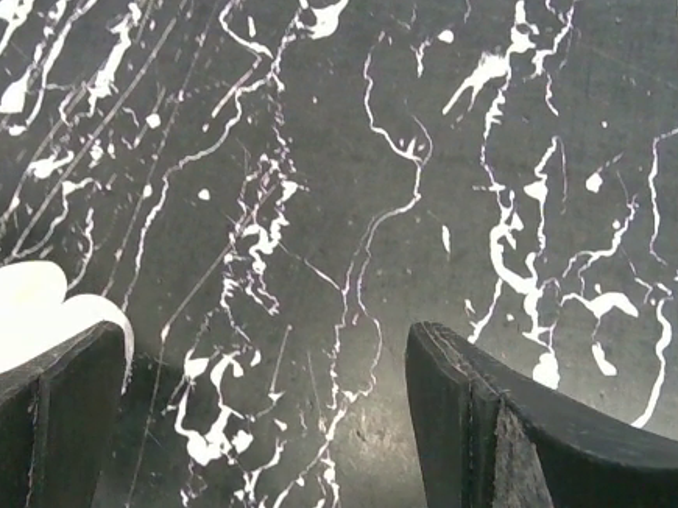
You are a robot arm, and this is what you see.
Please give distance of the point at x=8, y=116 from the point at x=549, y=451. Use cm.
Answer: 30.2 cm
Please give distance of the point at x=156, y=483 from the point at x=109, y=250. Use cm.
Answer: 9.9 cm
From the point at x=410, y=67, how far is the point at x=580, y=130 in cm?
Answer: 7.5 cm
